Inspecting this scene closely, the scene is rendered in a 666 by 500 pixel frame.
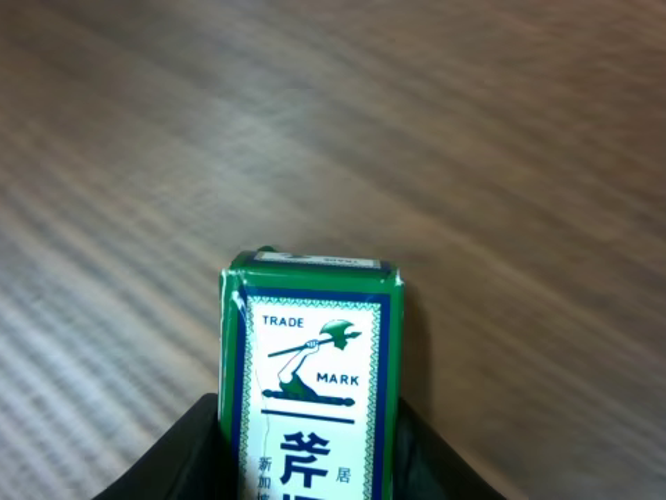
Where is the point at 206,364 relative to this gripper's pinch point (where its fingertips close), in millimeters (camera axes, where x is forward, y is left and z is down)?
(11, 24, -7)

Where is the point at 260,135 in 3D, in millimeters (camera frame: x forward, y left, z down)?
(109, 18, -28)

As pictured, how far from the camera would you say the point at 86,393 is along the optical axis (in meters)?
0.108

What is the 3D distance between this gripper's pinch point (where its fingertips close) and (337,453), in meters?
0.018

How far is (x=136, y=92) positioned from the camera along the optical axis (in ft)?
0.372

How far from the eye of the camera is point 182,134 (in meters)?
0.111

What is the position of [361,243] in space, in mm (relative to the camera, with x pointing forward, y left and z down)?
(105, -6, -1)

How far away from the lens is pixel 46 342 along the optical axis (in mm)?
110

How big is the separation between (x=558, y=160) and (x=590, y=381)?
0.048m

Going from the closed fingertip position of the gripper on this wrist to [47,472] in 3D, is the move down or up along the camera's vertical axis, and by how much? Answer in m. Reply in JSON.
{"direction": "down", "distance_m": 0.021}

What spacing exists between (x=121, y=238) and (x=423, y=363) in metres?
0.079

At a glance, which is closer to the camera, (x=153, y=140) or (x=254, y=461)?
(x=254, y=461)

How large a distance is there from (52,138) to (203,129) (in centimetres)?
4.3

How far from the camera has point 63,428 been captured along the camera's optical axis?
10.8cm

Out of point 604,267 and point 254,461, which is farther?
point 604,267

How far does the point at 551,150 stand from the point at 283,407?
8.0cm

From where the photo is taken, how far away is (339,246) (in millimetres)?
105

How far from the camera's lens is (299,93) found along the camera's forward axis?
4.31 inches

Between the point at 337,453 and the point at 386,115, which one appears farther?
the point at 386,115

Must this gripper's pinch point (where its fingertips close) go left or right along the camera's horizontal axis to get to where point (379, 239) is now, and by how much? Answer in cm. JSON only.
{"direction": "right", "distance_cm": 1.7}

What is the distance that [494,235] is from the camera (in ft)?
0.336

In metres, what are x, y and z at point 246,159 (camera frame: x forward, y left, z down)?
(0.109, 0.021, -0.022)

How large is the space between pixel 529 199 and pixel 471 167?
14 mm

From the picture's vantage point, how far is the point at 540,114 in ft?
0.341

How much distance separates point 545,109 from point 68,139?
0.388 ft
